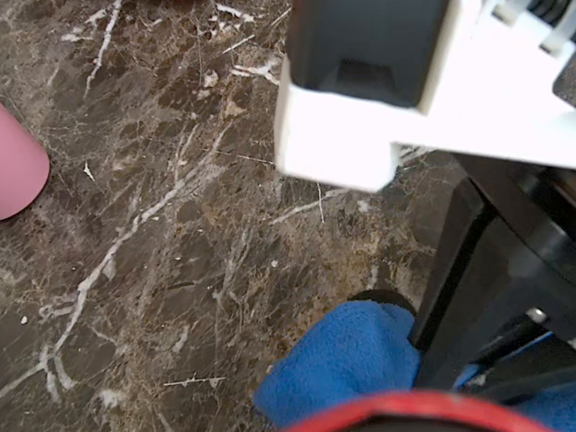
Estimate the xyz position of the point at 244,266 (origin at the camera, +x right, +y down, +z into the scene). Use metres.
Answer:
(-0.026, 0.030, 0.307)

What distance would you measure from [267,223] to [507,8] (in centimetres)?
22.5

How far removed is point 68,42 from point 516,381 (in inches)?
16.59

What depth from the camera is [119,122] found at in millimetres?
377

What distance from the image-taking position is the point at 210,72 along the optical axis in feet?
1.273

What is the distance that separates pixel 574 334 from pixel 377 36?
10.3cm

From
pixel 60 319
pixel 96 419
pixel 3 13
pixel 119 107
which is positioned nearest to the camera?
pixel 96 419

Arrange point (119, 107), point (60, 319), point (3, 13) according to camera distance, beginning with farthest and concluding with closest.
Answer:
point (3, 13), point (119, 107), point (60, 319)

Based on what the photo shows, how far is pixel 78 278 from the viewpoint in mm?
321

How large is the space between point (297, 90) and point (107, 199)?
273 mm

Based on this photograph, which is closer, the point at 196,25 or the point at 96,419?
the point at 96,419

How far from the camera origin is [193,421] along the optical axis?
270mm

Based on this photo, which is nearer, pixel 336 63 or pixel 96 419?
pixel 336 63

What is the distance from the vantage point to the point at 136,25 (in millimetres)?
424

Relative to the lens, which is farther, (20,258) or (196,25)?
(196,25)

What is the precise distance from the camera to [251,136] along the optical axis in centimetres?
35.3

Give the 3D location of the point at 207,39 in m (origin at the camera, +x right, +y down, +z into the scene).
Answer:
(-0.064, -0.137, 0.405)

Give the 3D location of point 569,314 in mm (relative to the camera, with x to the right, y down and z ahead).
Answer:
(81, 27, 128)

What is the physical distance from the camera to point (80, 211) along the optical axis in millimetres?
345

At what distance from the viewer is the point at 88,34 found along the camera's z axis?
427 mm

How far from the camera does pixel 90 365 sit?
29.4cm

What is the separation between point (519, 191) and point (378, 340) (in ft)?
0.227

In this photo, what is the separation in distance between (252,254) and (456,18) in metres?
0.231
